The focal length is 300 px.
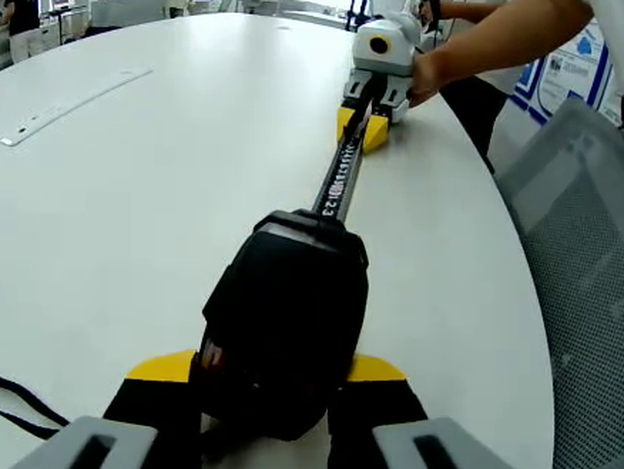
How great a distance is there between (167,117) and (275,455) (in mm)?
331

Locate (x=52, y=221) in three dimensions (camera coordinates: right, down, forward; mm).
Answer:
(-187, -6, 158)

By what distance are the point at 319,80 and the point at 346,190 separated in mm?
351

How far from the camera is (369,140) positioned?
30.6 centimetres

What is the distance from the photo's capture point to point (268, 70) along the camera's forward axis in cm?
49.3

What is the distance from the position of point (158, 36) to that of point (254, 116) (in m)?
0.659

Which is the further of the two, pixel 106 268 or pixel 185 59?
pixel 185 59

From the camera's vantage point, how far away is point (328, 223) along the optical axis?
9.8cm

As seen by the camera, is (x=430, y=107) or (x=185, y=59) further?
(x=430, y=107)

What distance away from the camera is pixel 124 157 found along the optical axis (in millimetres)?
227

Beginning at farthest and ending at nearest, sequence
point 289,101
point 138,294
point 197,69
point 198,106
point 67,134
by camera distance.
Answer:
point 197,69 → point 289,101 → point 198,106 → point 67,134 → point 138,294

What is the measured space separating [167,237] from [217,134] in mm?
147

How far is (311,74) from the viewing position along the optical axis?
20.50 inches

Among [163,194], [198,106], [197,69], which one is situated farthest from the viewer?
[197,69]

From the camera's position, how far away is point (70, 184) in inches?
7.37

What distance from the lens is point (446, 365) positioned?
159mm

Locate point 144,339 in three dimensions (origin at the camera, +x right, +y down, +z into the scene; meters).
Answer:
(-0.083, 0.055, 0.129)

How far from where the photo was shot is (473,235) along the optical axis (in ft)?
0.847

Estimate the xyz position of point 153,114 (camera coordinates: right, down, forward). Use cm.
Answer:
(-18.1, -13.8, 29.2)

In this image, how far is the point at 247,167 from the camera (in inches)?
9.92

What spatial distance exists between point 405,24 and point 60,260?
417 mm

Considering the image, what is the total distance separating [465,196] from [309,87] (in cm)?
30.1

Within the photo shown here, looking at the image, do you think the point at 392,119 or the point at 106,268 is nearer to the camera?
the point at 106,268
